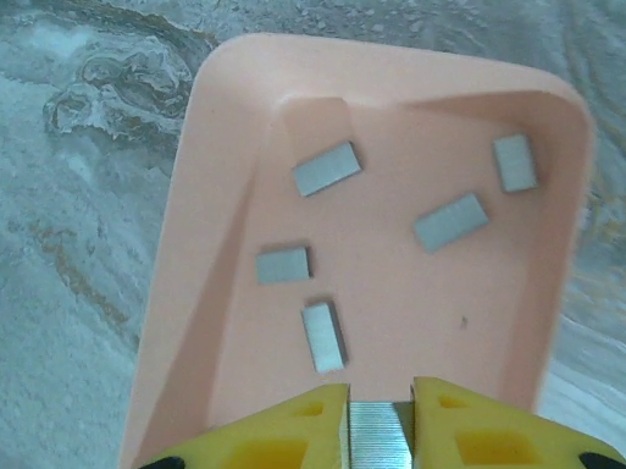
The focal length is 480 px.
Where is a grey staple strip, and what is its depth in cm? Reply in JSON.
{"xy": [463, 216], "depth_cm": 17.7}
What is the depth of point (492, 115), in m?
0.177
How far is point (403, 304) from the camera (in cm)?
18.6
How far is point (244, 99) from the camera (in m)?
0.184
